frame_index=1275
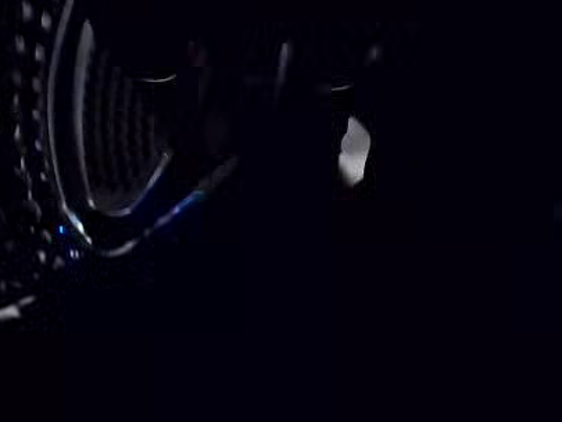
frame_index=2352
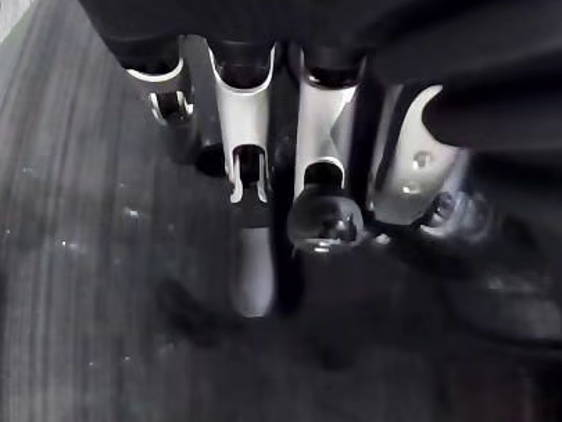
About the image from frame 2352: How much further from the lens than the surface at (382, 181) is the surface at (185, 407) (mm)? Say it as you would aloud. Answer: Eighty-nine millimetres.
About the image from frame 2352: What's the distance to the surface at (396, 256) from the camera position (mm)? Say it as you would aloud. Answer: One hundred thirty millimetres.
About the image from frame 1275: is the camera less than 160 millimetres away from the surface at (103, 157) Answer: Yes.
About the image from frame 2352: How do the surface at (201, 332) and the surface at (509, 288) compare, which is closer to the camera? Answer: The surface at (509, 288).
